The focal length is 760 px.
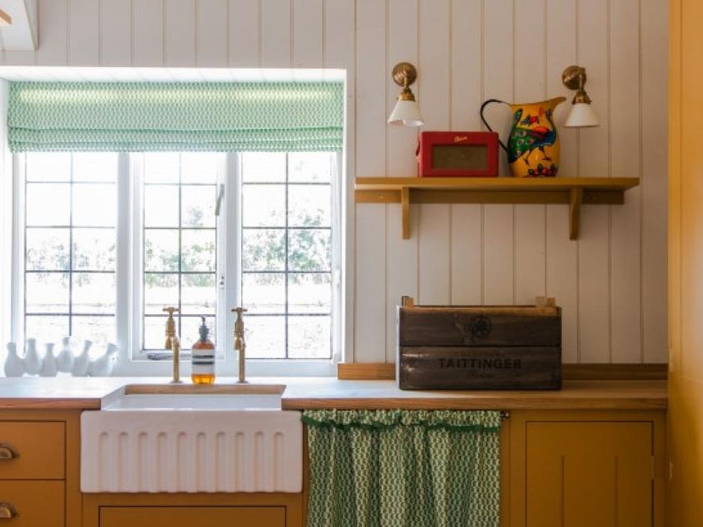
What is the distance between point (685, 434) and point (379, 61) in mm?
1564

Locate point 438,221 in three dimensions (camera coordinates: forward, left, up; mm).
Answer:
(2664, -307, 149)

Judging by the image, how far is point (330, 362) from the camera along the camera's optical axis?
286 cm

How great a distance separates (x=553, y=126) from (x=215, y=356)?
4.68 feet

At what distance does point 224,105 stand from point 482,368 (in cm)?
134

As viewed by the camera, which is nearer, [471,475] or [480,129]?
[471,475]

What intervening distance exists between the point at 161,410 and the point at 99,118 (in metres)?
1.19

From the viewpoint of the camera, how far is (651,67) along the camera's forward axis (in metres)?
2.63

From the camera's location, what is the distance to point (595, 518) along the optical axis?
2203mm

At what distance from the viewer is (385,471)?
2.22 m

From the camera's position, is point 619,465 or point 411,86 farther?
point 411,86

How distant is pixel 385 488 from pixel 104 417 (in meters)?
0.85

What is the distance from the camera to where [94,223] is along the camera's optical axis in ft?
9.66

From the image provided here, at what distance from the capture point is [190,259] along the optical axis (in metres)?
2.92

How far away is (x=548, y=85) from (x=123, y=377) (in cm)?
188

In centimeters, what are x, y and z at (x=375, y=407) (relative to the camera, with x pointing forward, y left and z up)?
(224, -7, -43)

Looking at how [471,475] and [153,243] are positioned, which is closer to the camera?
[471,475]

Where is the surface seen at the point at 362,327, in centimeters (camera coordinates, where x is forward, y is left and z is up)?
(267, -4, -22)

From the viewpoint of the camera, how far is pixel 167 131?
2829 mm

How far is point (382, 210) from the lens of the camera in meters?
2.68

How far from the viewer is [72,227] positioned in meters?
2.94
